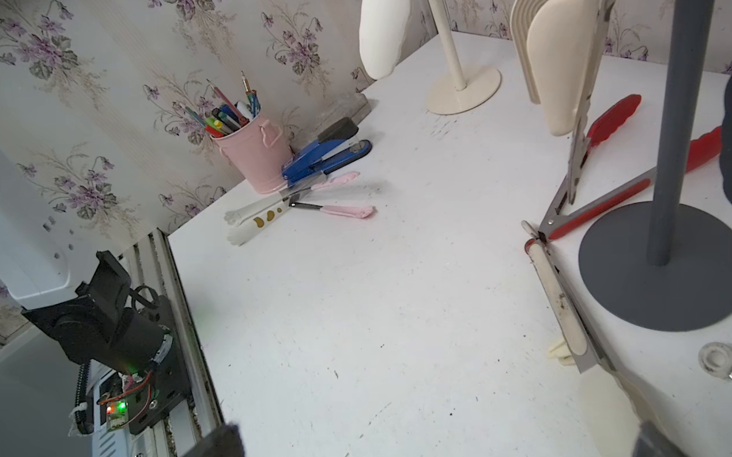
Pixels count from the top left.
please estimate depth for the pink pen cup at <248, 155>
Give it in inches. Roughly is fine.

Looks like 26 inches.

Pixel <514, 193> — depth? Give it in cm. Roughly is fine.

It's about 46 centimeters away.

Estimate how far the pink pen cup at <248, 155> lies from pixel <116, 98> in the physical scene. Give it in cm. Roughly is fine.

roughly 24 centimeters

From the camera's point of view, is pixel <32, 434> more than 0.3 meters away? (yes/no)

yes

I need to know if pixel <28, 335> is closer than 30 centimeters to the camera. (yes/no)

no

